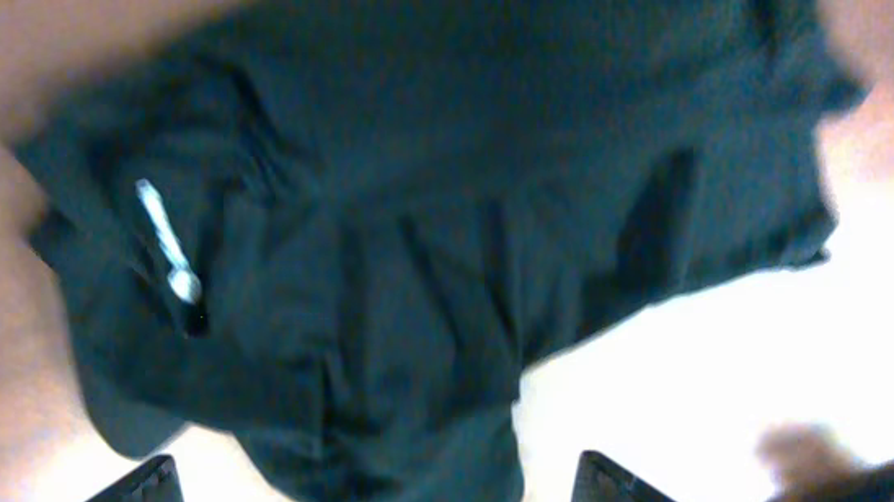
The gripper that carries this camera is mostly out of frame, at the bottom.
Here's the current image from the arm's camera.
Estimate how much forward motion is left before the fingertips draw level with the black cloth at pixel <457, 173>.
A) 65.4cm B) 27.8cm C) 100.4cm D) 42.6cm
B
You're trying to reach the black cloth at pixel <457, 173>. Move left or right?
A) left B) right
B
